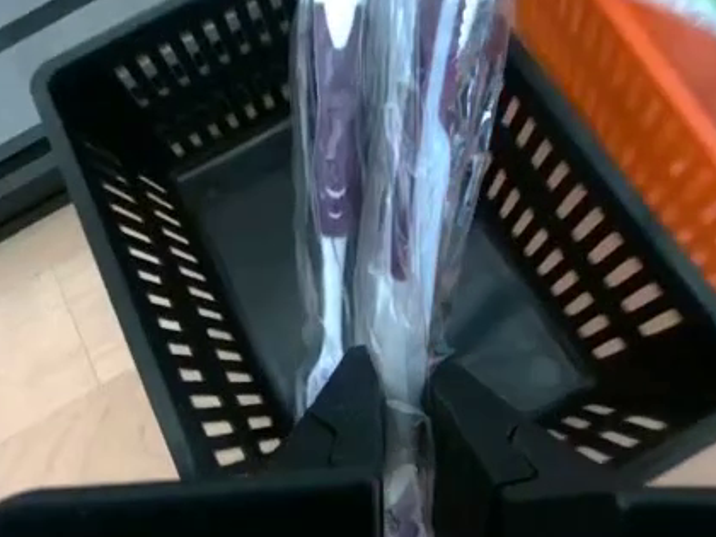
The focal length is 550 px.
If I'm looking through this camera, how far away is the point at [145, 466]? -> Maybe 16.2cm.
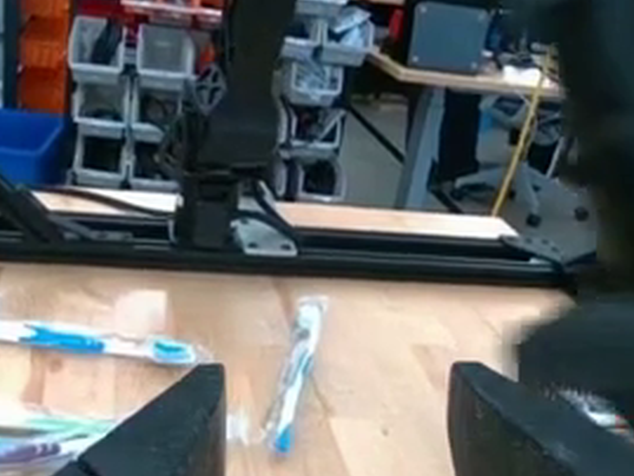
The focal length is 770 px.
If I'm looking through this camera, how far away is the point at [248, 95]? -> Maybe 61.7cm.
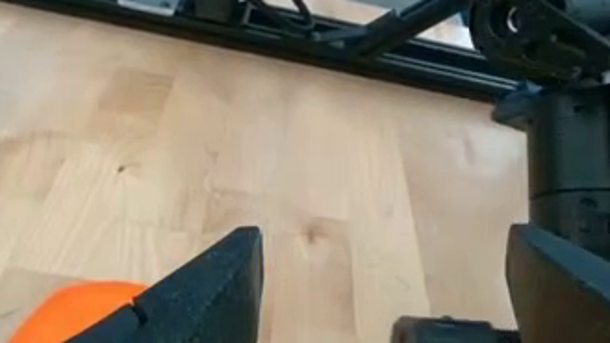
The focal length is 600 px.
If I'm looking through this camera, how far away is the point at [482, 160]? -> Maybe 49.9cm.
